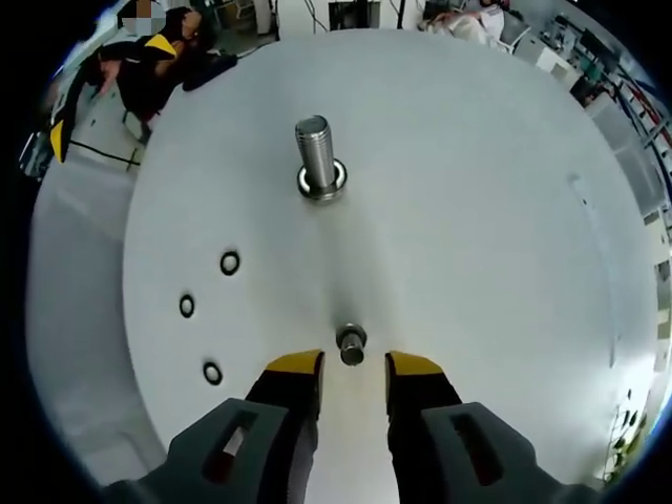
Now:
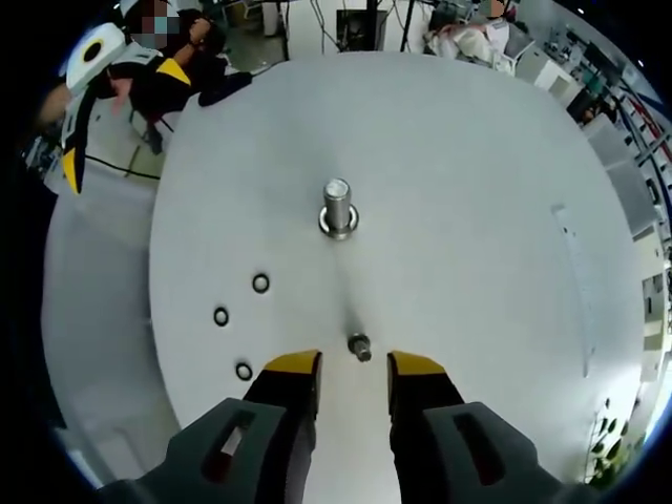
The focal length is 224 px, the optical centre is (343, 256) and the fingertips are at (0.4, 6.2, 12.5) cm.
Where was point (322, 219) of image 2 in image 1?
[302, 179]
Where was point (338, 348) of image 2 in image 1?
[325, 342]
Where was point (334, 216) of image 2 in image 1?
[315, 171]
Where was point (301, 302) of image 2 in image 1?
[278, 284]
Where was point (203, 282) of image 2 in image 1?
[171, 268]
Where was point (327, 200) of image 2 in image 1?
[302, 146]
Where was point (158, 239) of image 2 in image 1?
[134, 227]
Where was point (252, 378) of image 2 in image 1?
[224, 380]
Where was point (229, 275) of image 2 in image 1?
[197, 257]
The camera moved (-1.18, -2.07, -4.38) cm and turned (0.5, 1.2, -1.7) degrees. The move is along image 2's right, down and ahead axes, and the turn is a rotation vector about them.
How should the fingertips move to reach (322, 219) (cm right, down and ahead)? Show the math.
In image 1: (302, 179)
Lens distortion: too large to triangulate
Depth by eye ≈ 19.4 cm
Right of the camera = (x − centre x) × depth ÷ focal length = (322 − 343) × 19.4 ÷ 224 = -1.8 cm
Down from the camera = (y − centre y) × depth ÷ focal length = (219 − 256) × 19.4 ÷ 224 = -3.2 cm
From the fingertips = (right, down, depth) − fingertips = (-1.8, -3.2, 19.4) − (0.4, 6.2, 12.5) = (-2.2, -9.4, 6.9) cm
Would the fingertips close on that exact spot? no
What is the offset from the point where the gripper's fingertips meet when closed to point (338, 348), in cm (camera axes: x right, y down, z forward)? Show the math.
In image 1: (325, 342)
Lens distortion: small
With the camera's turn undone = (325, 342) rotated by (-0.5, -1.2, 1.7) degrees = (318, 344)
Disparity in x = 318 − 338 = -20 px
Pixels from centre = 318 − 343 = -25 px
Depth = (focal length × move right − pixels from centre × move ahead) ÷ disparity = (224 × (-1.18) − (-25) × (-4.38)) ÷ (-20) = (-264.32 − 109.5) ÷ (-20) = -373.82 ÷ (-20) = 18.7 cm
Right of the camera ≈ -0.4 cm
Down from the camera ≈ 8.1 cm
From the fingertips = (right, down, depth) − fingertips = (-0.4, 8.1, 18.7) − (0.4, 6.2, 12.5) = (-0.8, 1.9, 6.2) cm
Would the fingertips close on that exact spot? no
